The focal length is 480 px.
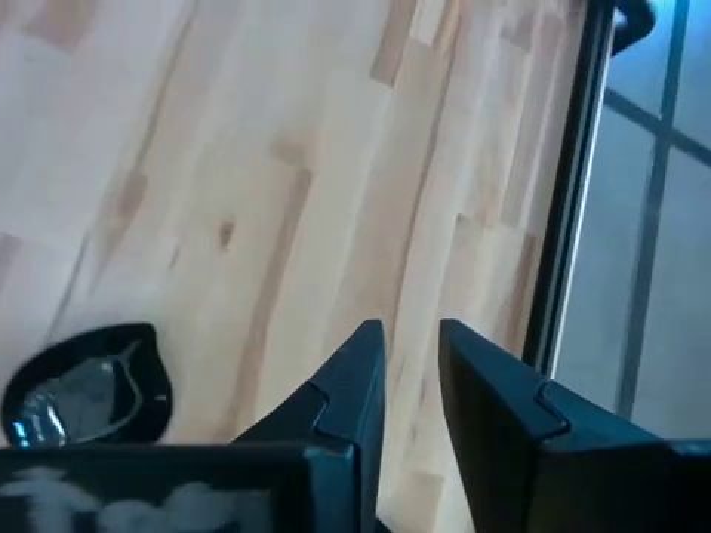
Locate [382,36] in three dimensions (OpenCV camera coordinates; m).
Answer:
(0.024, -0.198, 0.412)

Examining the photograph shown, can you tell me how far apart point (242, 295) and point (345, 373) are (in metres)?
0.287

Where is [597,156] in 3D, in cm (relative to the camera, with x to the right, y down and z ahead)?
(84.1, -38.3, 163.2)

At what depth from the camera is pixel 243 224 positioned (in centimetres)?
36.0

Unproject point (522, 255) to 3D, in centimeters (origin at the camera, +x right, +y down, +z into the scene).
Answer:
(15.5, -1.0, 44.3)

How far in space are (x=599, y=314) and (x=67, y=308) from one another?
1615mm

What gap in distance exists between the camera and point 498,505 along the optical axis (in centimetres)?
7.5

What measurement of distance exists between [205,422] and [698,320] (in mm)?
1987

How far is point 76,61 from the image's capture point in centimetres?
33.1

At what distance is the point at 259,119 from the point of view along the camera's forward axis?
1.214 ft

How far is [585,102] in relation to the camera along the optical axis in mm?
469

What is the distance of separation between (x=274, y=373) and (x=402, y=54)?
28.8 cm

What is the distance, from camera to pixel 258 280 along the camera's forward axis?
36.0 centimetres

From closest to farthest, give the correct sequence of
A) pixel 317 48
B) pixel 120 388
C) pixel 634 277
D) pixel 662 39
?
pixel 120 388
pixel 317 48
pixel 634 277
pixel 662 39

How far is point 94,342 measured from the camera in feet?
0.987

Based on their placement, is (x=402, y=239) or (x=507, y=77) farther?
(x=507, y=77)

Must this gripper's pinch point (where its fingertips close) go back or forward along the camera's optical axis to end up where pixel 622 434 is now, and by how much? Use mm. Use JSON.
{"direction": "back", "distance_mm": 48}

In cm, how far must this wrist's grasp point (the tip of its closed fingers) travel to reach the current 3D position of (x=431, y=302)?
30.3

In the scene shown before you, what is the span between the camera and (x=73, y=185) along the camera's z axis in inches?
12.76

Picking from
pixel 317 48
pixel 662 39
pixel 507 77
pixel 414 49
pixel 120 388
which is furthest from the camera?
pixel 662 39

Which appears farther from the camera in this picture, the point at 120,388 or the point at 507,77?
the point at 507,77

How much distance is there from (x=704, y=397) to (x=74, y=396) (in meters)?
2.097

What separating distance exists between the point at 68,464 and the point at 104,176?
33.9 centimetres

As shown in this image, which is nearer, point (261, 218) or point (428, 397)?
point (261, 218)

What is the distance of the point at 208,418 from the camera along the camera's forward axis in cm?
34.1

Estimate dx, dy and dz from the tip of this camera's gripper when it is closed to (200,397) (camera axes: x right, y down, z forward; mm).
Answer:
(-122, 73, 232)

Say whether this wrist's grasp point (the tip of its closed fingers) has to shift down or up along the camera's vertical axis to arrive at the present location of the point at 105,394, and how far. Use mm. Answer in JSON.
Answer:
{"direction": "down", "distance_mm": 59}
